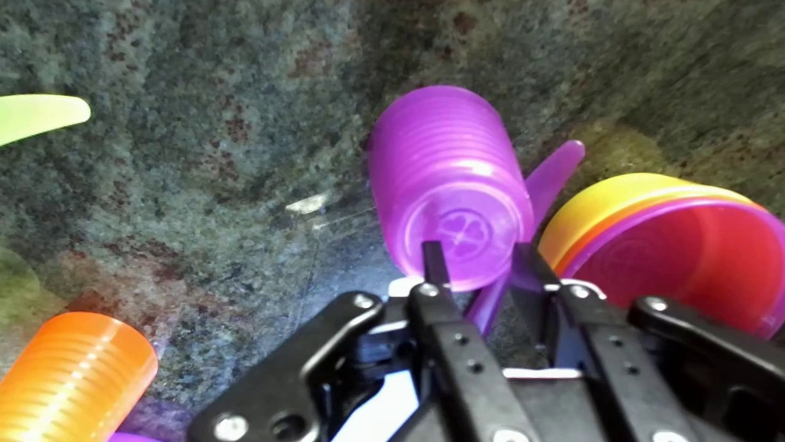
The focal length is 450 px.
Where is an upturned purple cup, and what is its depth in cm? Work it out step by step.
Pixel: (443, 138)
Edges: (377, 212), (518, 165)
Size in pixels = √((518 − 377)² + (212 − 165)²) = 149 px
Actual size ≈ 5.8 cm
Depth = focal length × actual size ÷ size in pixels = 450 × 5.8 ÷ 149 = 17.5 cm
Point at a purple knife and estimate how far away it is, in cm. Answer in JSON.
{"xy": [551, 177], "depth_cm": 25.0}
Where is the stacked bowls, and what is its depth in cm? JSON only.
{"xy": [668, 252], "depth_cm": 25.7}
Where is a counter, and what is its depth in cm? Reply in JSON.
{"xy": [233, 184], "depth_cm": 24.7}
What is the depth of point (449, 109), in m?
0.19
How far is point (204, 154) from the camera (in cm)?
23.9
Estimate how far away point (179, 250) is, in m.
0.27
